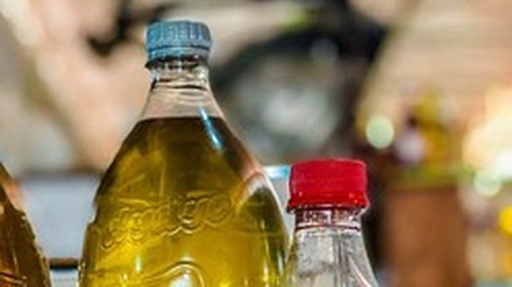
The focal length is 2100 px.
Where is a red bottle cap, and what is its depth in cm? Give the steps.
Position in the image: (329, 184)
Opposite edges: (290, 186), (366, 180)
Apparent span = √((366 - 290)² + (186 - 180)²) = 76 px
Real span ≈ 2.9 cm
Distance from the camera = focal length × real span / apparent span = 2100 × 2.9 / 76 = 80.1 cm
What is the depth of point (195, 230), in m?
0.890
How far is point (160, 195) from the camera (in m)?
0.894
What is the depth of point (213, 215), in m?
0.892
